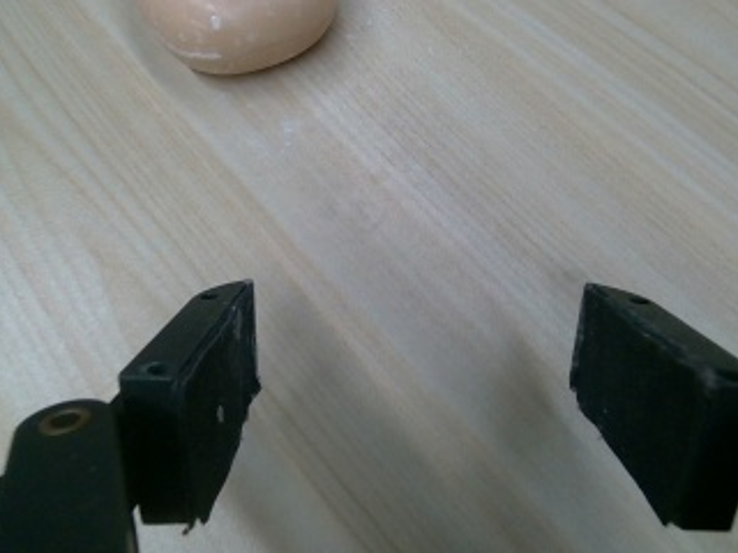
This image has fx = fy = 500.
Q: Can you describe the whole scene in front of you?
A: A pale wood-grain surface fills the view, with two black gripper fingers held apart at the bottom left and right. At the top, left of center, a smooth, rounded peach-coloured object is partly cut off by the edge of the picture. The surface between the fingers is empty.
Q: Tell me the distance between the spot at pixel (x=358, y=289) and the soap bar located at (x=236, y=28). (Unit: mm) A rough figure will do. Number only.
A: 71
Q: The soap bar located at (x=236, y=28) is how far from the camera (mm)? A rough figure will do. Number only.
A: 123
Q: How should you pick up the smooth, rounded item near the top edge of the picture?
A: Center your open fingers around its sides and close them gently but firmly, since its smooth surface could slip.
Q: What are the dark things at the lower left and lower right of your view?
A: Black gripper fingers
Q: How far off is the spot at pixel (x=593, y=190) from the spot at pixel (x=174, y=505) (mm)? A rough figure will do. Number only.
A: 122
